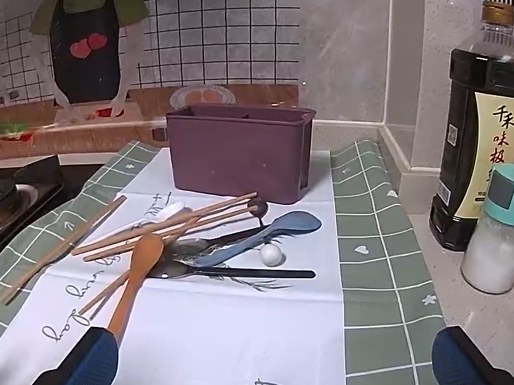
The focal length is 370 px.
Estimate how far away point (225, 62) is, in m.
0.583
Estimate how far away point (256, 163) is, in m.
0.457
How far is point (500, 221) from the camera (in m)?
0.286
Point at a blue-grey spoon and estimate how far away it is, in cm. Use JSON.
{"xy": [295, 222], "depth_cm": 41.5}
